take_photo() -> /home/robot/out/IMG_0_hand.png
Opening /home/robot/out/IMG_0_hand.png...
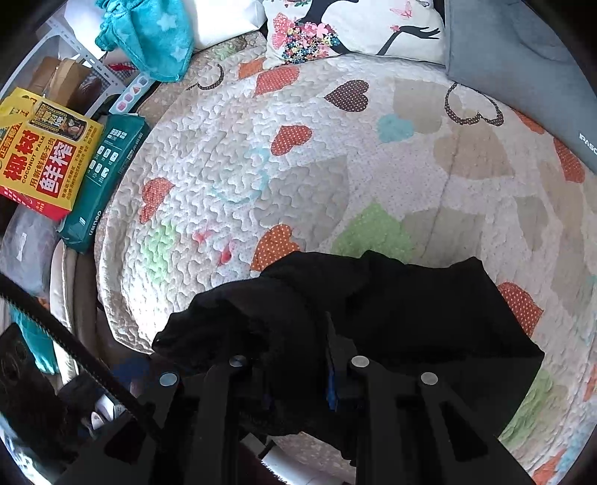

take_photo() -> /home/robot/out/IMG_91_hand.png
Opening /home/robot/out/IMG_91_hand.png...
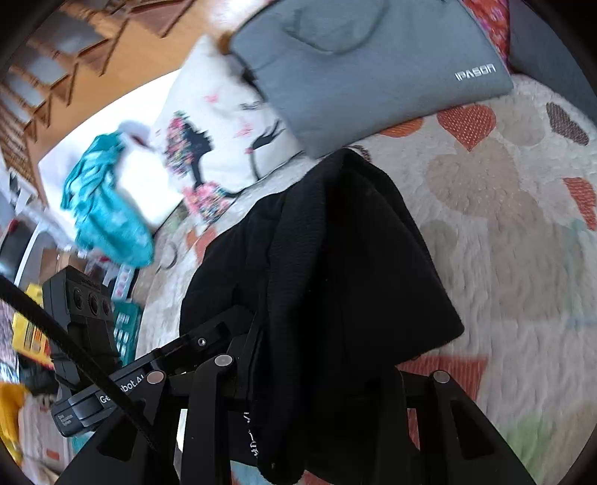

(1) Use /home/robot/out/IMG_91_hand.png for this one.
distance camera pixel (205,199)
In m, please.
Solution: Depth: 0.474 meters.
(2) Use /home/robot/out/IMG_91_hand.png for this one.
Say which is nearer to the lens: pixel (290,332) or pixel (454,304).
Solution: It's pixel (290,332).
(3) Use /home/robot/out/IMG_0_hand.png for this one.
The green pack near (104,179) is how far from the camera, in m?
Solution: The green pack near (104,179) sits about 0.346 meters away.
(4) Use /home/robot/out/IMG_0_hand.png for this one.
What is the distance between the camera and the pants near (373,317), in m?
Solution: Depth: 0.169 meters.
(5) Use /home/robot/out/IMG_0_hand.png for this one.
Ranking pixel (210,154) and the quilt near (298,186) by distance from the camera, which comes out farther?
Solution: Pixel (210,154) is more distant.
